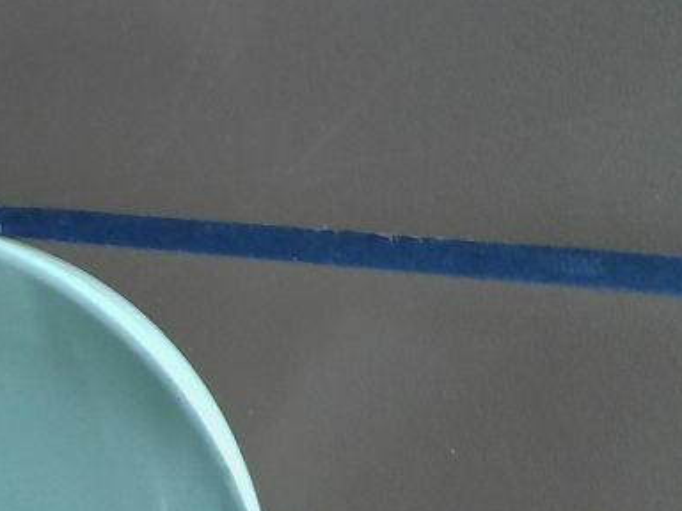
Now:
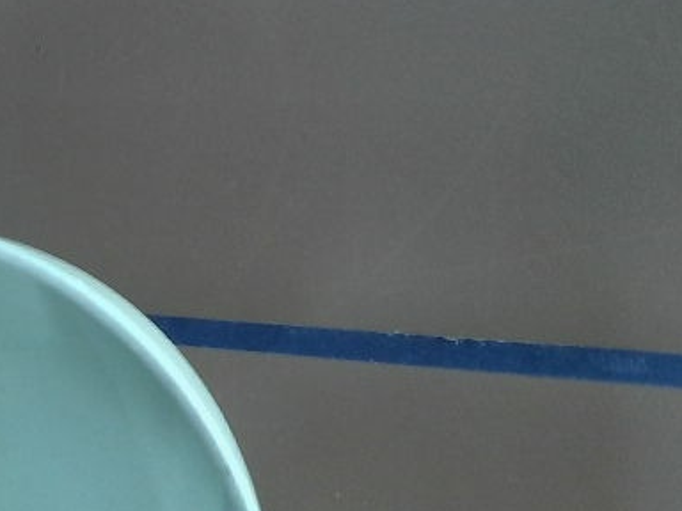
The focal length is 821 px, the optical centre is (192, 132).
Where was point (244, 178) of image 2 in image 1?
[160, 53]
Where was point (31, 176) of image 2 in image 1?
out of view
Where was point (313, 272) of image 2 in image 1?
[234, 160]
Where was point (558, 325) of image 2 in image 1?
[506, 221]
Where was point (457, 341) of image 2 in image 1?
[391, 238]
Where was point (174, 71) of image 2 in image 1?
out of view
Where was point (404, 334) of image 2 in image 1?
[332, 230]
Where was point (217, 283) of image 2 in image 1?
[125, 172]
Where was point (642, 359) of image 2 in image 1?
[598, 259]
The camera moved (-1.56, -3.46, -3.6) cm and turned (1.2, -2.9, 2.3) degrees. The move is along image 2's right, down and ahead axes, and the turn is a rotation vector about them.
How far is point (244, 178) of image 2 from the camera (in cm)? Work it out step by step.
Same point in image 1: (160, 53)
Lens distortion: small
With the camera's turn undone = (160, 53) rotated by (-1.2, 2.9, -2.3) degrees = (199, 71)
Parallax in y = 71 - 178 = -107 px
Pixels from centre = 71 - 132 = -61 px
Depth = (focal length * move down - pixels from centre * move ahead) / parallax = (821 * (-3.46) - (-61) * (-3.6)) / (-107) = (-2840.66 - 219.6) / (-107) = -3060.26 / (-107) = 28.6 cm
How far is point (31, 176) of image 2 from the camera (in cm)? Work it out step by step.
Same point in image 1: out of view, so can't triangulate
Depth by eye ≈ 31.0 cm
